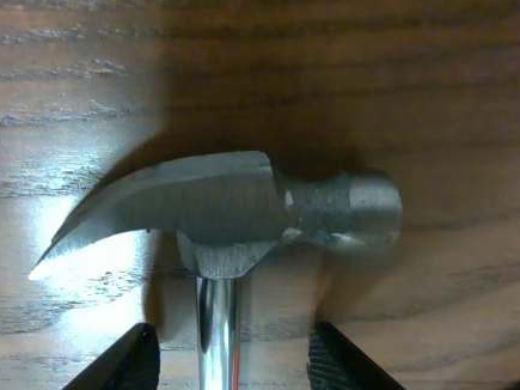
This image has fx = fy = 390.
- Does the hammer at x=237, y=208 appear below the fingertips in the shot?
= no
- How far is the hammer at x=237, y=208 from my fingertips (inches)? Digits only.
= 1.8
